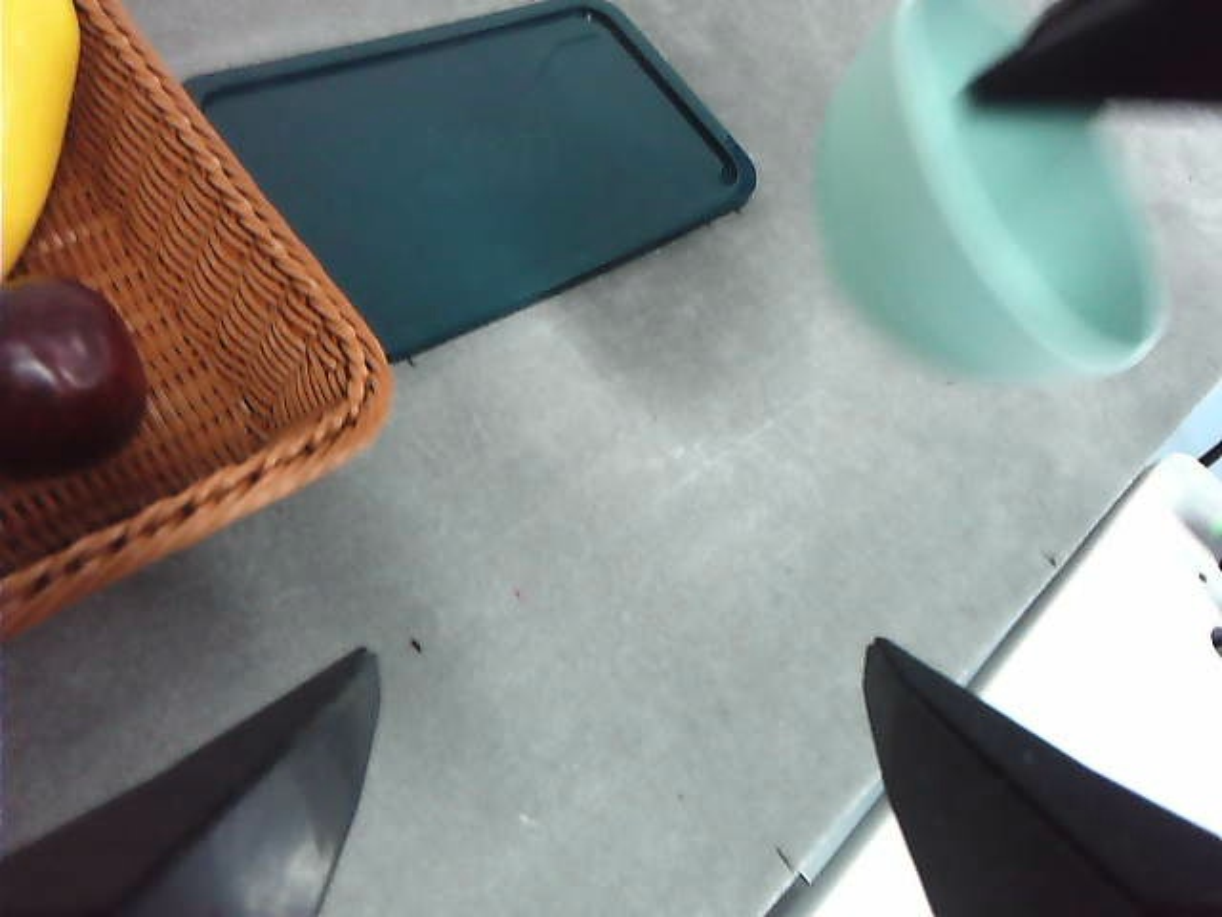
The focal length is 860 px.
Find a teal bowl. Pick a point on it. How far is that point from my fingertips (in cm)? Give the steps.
Where the fingertips would meet: at (632, 668), depth ≈ 12.3 cm
Teal bowl: at (1028, 258), depth ≈ 31.8 cm
Forward = object depth - fingertip depth = 31.8 - 12.3 = 19.5 cm
Right of the fingertips ≈ 14.6 cm
Down from the fingertips ≈ -10.3 cm
Distance = √(forward² + right² + down²) = √(19.5² + 14.6² + (-10.3)²) = 26.4 cm
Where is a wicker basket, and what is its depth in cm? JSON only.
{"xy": [270, 377], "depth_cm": 31.8}
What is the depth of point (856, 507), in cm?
41.9
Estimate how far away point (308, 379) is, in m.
0.30
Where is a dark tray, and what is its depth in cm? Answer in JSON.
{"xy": [468, 167], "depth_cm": 42.7}
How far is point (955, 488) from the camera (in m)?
0.45
